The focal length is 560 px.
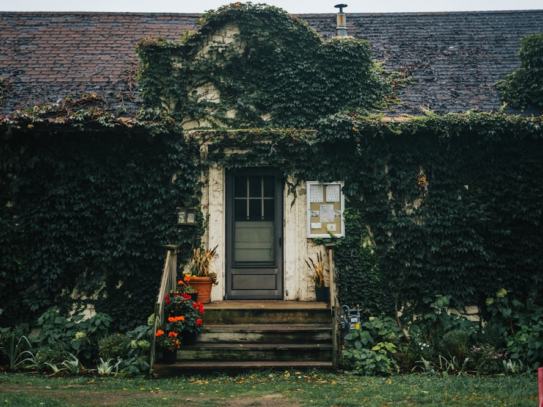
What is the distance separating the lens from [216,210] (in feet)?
30.7

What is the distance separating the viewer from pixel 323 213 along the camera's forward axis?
9.34 metres

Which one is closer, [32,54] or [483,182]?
[483,182]

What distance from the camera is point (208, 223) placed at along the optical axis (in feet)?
30.5

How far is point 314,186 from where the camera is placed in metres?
9.38

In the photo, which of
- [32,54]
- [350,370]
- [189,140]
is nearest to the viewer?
[350,370]

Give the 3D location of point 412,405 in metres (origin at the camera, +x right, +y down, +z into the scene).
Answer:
(1.53, 2.19, 6.14)

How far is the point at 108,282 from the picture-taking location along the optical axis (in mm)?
9034

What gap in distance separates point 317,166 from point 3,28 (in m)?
7.63

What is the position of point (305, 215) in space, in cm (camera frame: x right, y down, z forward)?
(56, 20, 941)

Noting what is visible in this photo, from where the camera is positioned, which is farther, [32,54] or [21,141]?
[32,54]

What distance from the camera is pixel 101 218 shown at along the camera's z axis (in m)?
9.06

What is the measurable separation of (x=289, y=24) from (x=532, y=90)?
14.1 ft

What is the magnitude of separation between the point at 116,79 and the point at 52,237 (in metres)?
3.21

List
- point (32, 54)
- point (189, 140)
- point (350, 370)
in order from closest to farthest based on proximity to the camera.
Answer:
point (350, 370) < point (189, 140) < point (32, 54)

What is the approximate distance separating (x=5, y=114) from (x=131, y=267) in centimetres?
327

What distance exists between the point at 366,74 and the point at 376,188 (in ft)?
6.74

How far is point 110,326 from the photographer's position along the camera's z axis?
29.1ft

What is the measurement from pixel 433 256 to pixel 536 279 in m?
1.61

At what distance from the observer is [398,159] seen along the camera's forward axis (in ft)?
30.4

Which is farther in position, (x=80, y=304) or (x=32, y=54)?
(x=32, y=54)

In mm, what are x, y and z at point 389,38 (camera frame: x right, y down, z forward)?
(2465, -3434, 11772)

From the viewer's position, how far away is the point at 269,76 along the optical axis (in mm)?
9627
